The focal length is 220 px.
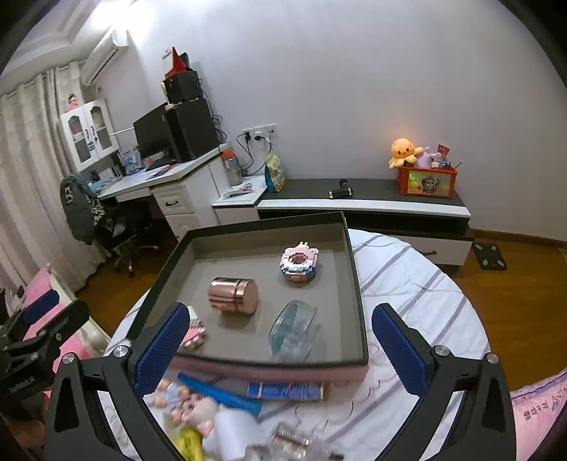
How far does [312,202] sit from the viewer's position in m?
1.116

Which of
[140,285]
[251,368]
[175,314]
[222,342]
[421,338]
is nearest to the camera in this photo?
[421,338]

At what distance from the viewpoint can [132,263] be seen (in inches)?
65.09

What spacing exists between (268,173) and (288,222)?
97.7 centimetres

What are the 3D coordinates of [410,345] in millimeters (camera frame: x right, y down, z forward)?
(51, 40, 67)

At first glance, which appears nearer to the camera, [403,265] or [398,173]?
[403,265]

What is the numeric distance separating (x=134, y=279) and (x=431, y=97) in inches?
98.58

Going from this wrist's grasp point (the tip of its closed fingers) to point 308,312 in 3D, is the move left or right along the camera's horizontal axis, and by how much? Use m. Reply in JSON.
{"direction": "right", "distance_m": 0.029}

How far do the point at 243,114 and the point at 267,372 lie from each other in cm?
144.5

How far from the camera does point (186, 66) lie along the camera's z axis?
0.947 meters

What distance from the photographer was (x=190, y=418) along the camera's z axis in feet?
0.483

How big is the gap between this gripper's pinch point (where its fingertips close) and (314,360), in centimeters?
12.6

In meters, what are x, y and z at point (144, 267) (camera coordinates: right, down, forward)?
(-1.205, 0.219, 1.690)

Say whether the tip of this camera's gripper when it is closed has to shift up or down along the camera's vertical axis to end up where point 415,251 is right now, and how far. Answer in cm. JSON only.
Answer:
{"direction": "up", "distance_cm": 2.4}

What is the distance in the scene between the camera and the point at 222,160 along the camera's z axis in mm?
1343

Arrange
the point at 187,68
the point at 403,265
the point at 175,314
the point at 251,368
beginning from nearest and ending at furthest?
1. the point at 175,314
2. the point at 251,368
3. the point at 403,265
4. the point at 187,68

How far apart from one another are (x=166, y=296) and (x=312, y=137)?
121.4 centimetres

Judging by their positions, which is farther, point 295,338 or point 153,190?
point 153,190

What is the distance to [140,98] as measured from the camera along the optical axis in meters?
1.332

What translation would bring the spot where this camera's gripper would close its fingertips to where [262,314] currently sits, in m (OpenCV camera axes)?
(-0.023, 0.056, 0.145)

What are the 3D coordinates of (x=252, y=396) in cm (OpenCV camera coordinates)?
(-2.7, 15.6, 18.1)

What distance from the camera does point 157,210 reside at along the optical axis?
2147 mm

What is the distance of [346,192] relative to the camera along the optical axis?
107.8cm

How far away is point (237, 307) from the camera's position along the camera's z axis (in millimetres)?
259

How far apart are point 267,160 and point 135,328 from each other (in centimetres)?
117.5

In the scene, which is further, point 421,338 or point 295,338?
point 295,338

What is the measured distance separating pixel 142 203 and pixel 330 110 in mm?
1780
